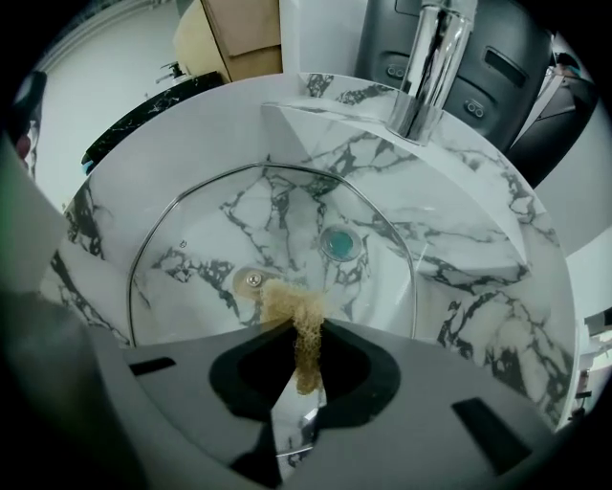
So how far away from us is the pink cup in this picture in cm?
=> No pink cup in view
What depth would a depth sensor at the camera report for the teal drain in cm?
=> 19.8
